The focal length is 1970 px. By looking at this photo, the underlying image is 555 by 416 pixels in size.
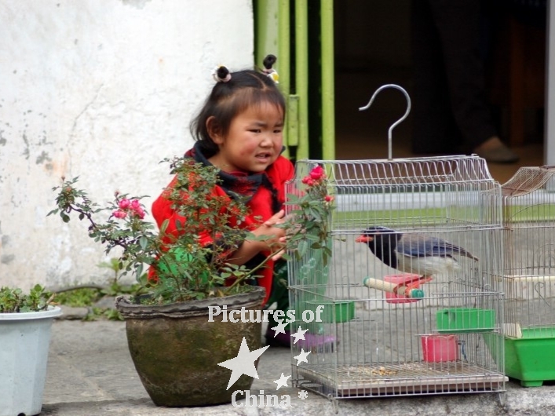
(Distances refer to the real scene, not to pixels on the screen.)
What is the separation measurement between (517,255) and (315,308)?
916mm

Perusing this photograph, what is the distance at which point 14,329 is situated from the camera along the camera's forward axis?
22.2 ft

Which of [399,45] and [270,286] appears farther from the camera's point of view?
[399,45]

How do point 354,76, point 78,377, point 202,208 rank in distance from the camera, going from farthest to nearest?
point 354,76 > point 78,377 > point 202,208

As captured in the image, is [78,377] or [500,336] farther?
[78,377]

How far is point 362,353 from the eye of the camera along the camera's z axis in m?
8.09

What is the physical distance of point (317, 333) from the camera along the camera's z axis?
7325 mm

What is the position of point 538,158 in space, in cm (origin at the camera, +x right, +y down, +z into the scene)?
(206, -39, 1551)

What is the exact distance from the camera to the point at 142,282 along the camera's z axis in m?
7.28

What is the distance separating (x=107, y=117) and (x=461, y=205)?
3.51 meters

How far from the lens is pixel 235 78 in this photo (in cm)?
835

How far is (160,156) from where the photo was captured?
10.7 m

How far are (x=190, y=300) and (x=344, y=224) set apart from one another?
66 cm

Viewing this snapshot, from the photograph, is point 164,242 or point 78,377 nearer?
point 164,242

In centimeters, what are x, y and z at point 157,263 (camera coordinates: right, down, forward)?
(-43, 20, 698)

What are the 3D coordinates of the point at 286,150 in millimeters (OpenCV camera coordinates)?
(49, -300, 10211)

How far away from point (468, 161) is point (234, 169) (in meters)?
1.23

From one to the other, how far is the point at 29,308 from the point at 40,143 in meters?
3.62

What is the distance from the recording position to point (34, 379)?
6901 millimetres

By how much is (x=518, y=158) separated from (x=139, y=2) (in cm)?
588

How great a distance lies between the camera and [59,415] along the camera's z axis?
23.3 ft

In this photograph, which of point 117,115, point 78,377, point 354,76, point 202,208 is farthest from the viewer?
point 354,76

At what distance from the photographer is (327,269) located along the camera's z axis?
7.17m
